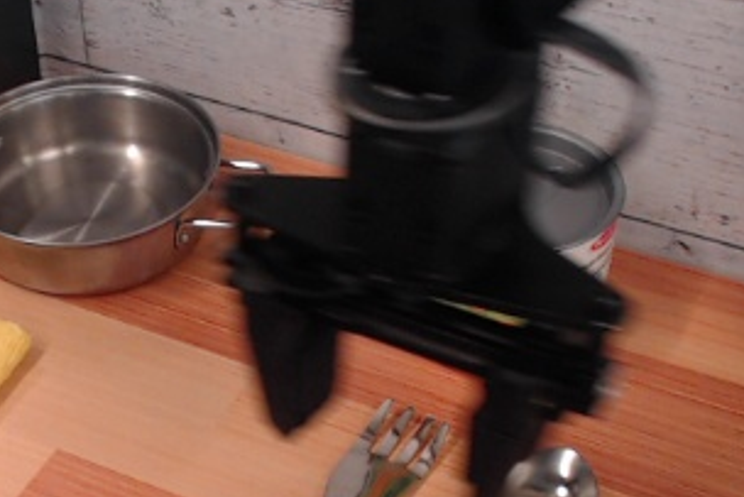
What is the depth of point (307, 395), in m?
0.39
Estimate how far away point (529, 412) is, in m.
0.34
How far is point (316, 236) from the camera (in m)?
0.35
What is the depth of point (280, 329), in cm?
36.6
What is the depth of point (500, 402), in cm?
34.2
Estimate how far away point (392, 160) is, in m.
0.32
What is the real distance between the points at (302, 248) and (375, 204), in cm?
4.0
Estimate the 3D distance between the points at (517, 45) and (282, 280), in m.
0.09
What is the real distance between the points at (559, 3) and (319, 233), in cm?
7.8
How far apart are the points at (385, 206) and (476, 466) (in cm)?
7.1
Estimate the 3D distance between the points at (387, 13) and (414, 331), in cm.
8.5
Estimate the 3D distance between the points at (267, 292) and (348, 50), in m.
0.07
